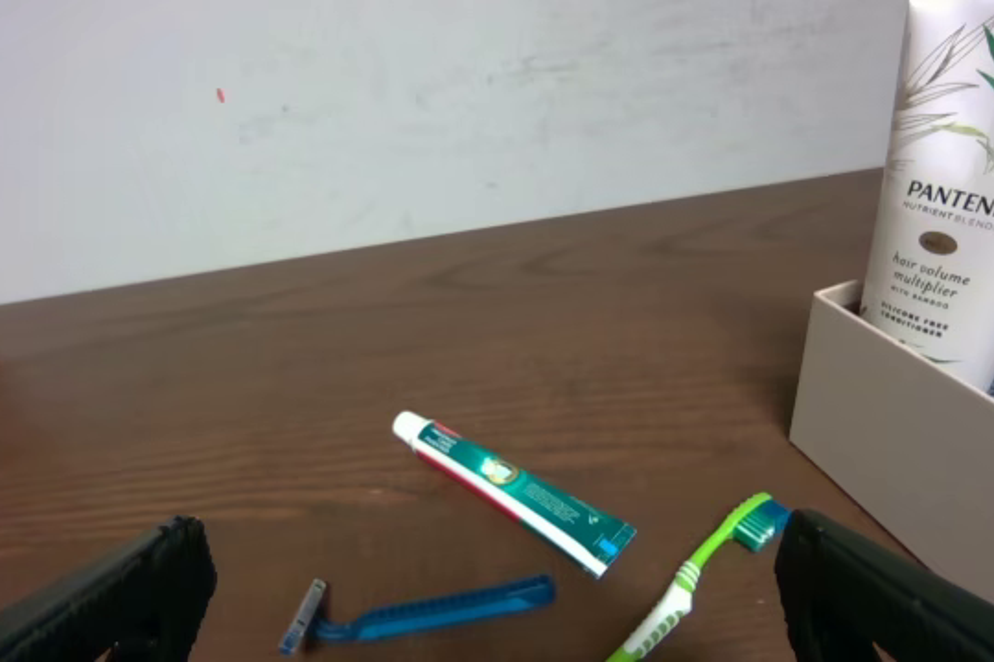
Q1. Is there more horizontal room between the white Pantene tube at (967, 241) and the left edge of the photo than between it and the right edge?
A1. yes

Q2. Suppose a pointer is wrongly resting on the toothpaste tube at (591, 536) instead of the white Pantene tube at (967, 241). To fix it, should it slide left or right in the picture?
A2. right

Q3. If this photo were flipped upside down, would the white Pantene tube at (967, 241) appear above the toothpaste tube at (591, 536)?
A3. no

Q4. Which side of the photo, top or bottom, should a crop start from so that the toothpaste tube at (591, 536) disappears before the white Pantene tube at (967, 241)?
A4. bottom

